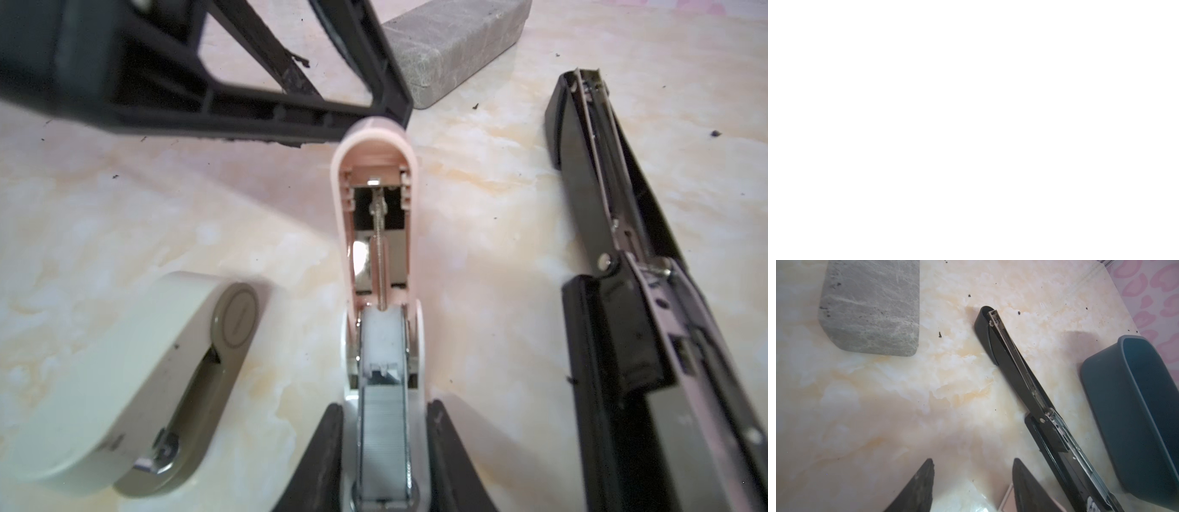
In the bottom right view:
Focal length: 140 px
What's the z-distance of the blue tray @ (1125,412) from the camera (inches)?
approximately 7.8 in
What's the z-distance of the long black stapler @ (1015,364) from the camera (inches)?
approximately 6.5 in
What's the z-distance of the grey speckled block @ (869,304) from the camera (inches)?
approximately 4.3 in
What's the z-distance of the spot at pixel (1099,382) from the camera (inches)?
approximately 8.8 in
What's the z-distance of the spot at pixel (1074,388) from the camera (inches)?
approximately 9.6 in
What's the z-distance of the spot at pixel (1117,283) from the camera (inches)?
approximately 21.0 in
